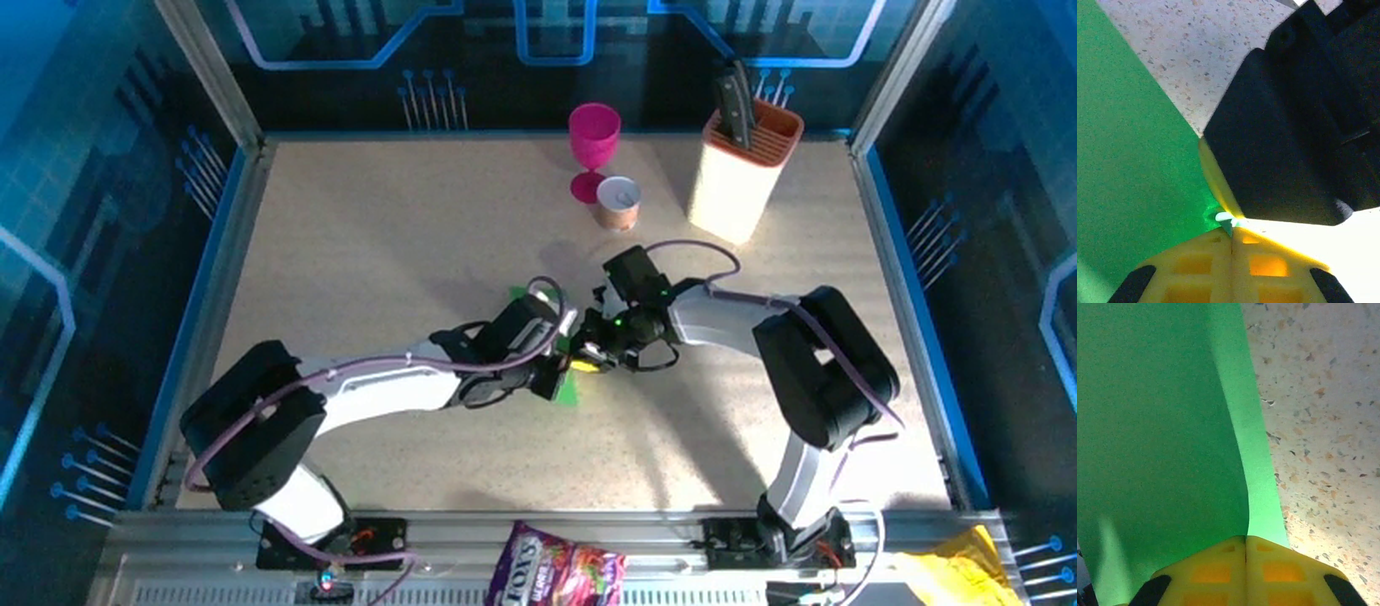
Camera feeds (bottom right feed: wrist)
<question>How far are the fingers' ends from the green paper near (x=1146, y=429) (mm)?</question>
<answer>57</answer>
